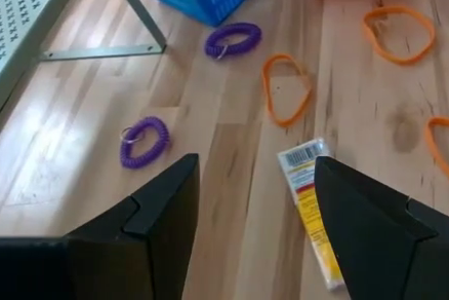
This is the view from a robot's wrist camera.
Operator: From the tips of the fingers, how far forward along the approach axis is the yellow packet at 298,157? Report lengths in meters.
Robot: The approach-axis offset between the TCP and the yellow packet at 298,157 is 0.122 m.
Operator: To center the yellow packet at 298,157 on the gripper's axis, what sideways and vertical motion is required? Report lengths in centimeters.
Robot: In the tool frame, pointing the fingers straight at the yellow packet at 298,157 calls for a shift of 4.2 cm to the right and 5.4 cm down.
